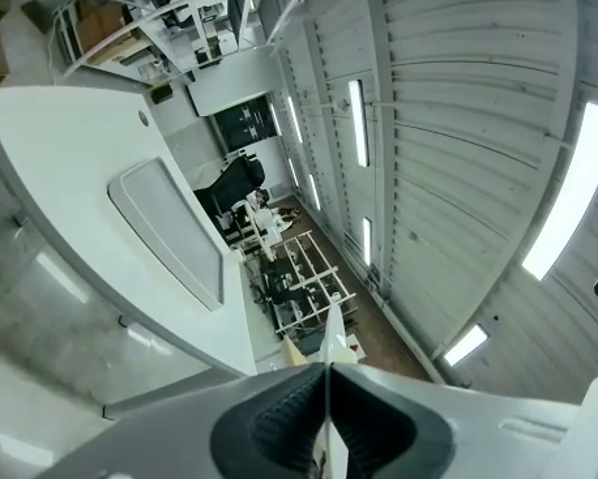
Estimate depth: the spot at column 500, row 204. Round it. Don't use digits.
one hundred twelve centimetres
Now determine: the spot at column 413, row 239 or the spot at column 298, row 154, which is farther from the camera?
the spot at column 298, row 154
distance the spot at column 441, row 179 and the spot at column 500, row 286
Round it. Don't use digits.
one hundred twenty-three centimetres
